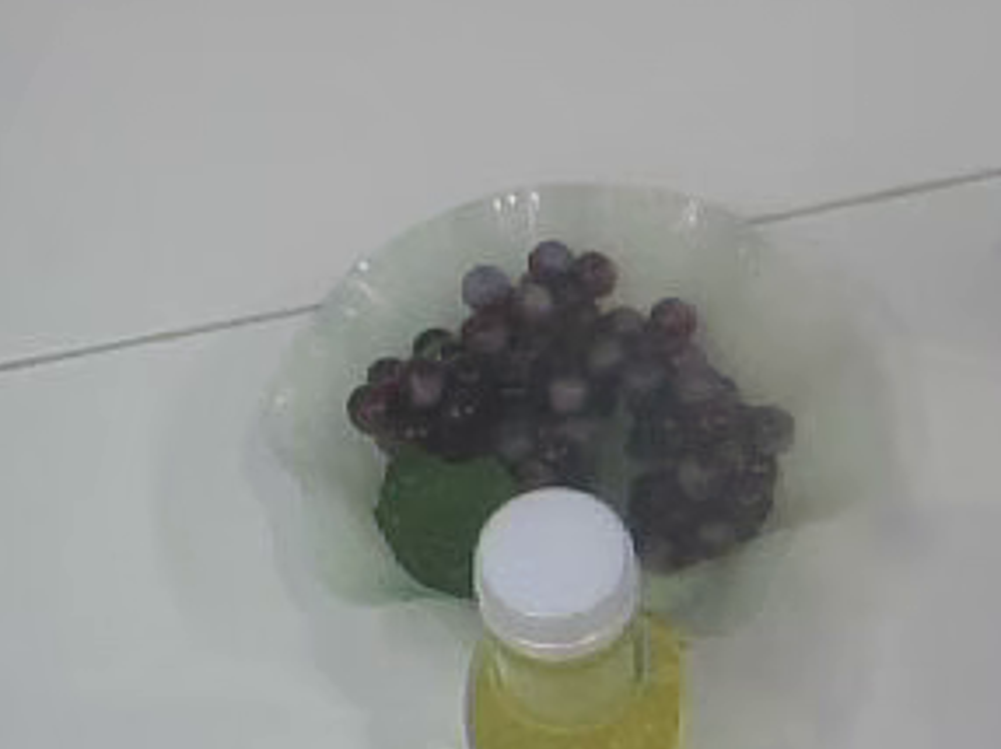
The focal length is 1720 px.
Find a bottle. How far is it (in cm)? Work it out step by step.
Position in the image: (575, 677)
Endpoints: (467, 718), (680, 709)
Apparent span = √((680 - 467)² + (718 - 709)²) = 213 px
Real span ≈ 5.9 cm
Distance = focal length × real span / apparent span = 1720 × 5.9 / 213 = 47.6 cm
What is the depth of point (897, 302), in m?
0.708
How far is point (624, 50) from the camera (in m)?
0.801
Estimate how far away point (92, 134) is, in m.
0.804
